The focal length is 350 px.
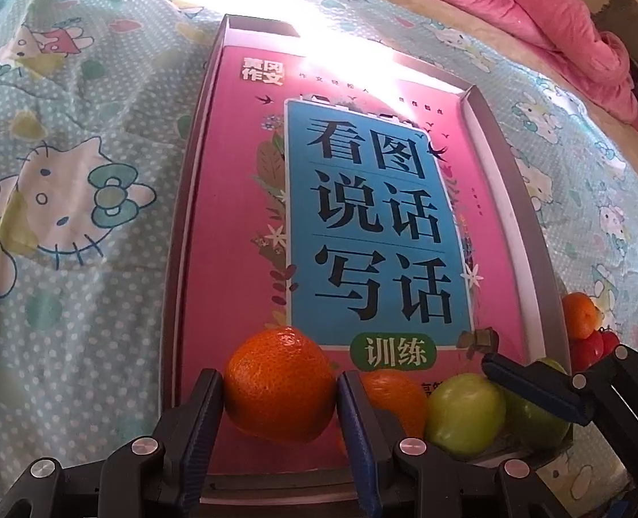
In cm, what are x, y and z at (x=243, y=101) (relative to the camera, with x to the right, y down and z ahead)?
(-4.6, -10.2, 20.7)

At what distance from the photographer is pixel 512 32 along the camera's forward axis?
22.88 inches

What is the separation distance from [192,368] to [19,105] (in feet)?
0.68

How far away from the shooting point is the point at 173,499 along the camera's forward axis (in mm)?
57

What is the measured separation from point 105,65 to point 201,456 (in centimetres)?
25.7

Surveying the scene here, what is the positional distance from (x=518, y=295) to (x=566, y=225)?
0.15 m

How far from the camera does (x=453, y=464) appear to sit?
0.07 meters

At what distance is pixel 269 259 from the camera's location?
16.7 centimetres

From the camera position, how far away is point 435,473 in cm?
6.5

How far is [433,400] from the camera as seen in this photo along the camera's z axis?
5.56 inches

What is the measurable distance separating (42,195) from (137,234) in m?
0.07

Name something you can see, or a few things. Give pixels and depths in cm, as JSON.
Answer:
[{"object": "tray", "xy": [539, 263], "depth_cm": 20.7}, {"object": "bedsheet", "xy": [5, 218], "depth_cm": 12.5}, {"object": "pink book", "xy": [376, 218], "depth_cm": 19.7}]

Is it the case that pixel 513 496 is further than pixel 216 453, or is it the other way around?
pixel 216 453

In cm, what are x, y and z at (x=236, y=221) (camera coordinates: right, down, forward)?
(-4.0, -1.9, 16.9)

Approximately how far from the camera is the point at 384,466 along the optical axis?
6.9cm

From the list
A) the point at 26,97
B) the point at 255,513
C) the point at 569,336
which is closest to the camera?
the point at 255,513

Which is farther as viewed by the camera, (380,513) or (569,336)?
(569,336)

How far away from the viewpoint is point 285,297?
0.16 metres
